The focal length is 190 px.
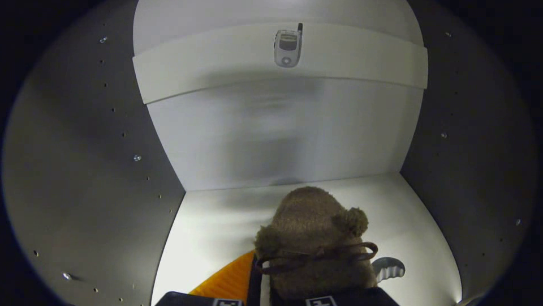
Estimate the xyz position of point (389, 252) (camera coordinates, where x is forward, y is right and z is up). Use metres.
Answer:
(0.138, 0.126, -0.115)

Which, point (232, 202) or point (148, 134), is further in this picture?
point (232, 202)

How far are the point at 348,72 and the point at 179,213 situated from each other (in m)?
0.291

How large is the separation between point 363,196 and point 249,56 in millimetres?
232

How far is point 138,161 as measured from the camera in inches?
6.38

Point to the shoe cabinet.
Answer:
(76, 189)

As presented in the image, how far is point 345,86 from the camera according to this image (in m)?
0.174

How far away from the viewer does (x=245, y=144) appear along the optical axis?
0.215 m

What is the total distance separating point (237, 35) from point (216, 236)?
244mm

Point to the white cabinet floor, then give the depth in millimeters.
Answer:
(211, 224), 204 millimeters

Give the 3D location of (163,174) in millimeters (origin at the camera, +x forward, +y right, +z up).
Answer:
(209, -139, -28)

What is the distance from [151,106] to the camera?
0.573 feet

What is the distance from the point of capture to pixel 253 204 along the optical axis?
0.229 m

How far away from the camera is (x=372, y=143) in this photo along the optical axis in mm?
218

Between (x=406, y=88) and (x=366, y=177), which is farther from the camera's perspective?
(x=366, y=177)

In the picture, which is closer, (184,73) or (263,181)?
(184,73)

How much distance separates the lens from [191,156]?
0.222 meters

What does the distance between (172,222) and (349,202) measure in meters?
0.237

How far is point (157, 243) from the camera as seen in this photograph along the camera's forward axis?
0.530 feet
